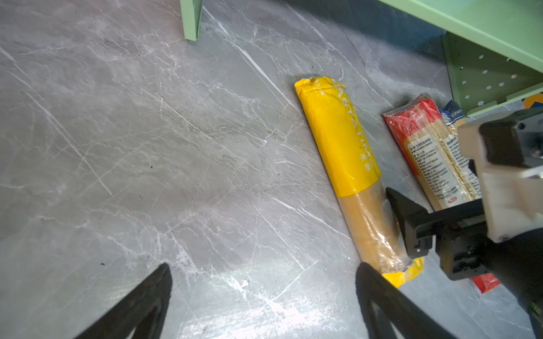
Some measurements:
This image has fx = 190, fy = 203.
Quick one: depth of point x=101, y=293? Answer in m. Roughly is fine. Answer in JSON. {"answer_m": 0.17}
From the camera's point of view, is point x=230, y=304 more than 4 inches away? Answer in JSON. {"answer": true}
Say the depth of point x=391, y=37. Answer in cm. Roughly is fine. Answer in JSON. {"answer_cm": 36}
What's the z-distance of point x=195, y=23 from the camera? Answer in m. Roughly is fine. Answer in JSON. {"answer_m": 0.21}
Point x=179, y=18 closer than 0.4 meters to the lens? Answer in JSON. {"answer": true}
